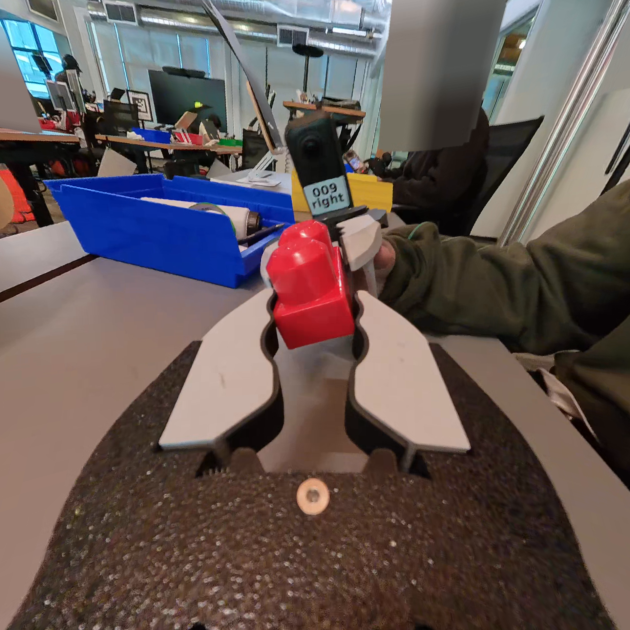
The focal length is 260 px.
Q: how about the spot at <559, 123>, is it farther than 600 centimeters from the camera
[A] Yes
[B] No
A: B
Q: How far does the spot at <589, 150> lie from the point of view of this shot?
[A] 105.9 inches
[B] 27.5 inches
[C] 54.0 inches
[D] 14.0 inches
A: A
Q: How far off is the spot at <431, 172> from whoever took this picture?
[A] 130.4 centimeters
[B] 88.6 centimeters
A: B
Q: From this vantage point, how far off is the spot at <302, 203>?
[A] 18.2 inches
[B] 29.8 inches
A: B
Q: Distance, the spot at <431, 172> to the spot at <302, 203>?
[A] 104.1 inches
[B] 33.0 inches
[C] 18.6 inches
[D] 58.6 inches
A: C
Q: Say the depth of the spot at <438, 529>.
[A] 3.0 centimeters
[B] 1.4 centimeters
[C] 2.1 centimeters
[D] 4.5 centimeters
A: D
